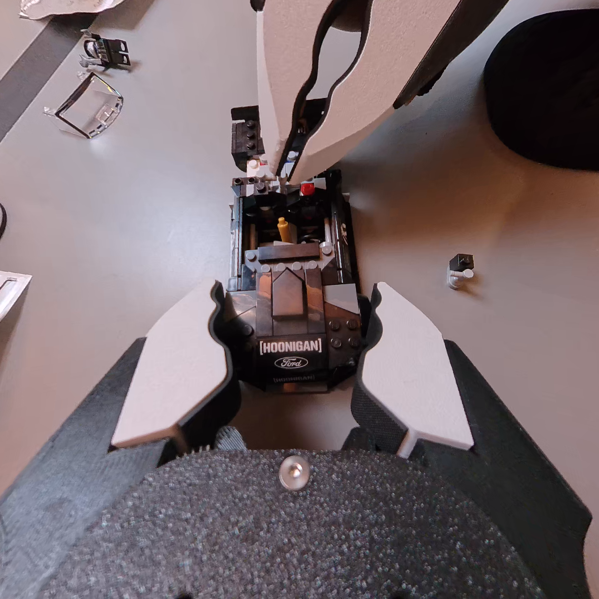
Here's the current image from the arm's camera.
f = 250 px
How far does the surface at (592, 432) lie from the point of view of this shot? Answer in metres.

About 0.121 metres from the camera.

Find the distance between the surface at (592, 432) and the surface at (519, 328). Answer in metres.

Straight line: 0.055 metres.

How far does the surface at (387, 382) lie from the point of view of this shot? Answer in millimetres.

It's about 72 millimetres away.

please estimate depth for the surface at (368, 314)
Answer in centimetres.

I'd estimate 12.7 centimetres.

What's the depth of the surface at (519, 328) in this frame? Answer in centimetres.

About 13.7 centimetres.

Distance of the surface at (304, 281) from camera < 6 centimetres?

No

